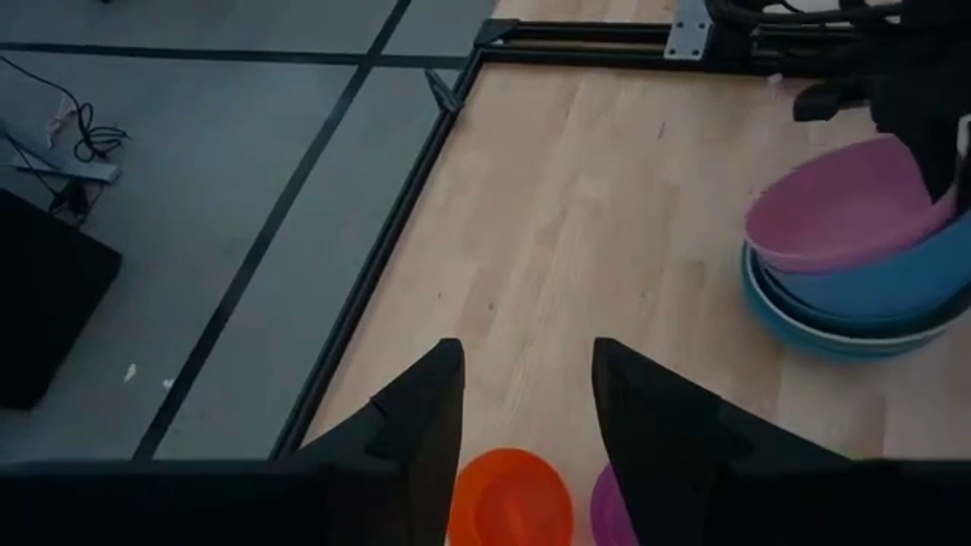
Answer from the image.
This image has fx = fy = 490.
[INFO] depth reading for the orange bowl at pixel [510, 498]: 0.483 m.
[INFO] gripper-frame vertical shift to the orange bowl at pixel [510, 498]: Down by 0.315 m.
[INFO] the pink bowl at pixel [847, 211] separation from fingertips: 0.448 m.
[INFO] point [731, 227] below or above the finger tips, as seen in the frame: Above.
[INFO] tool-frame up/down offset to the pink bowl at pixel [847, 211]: Down by 0.036 m.
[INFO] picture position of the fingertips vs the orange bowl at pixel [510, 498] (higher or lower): Higher.
